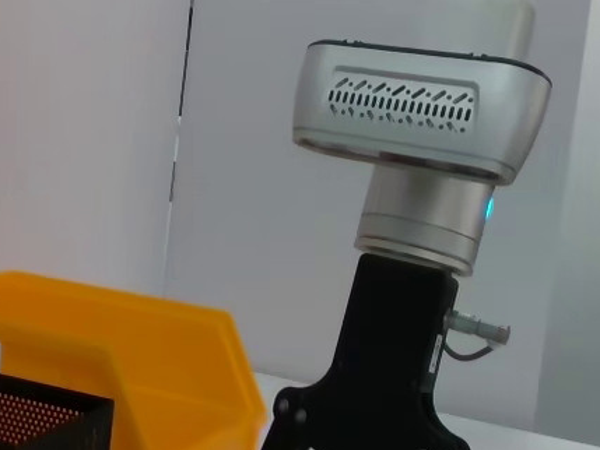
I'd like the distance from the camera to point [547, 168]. The depth of point [547, 168] is 81.9 centimetres.
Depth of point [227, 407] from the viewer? The distance from the camera to point [227, 407] comes out to 54.2 centimetres.
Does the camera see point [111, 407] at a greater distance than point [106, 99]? No.
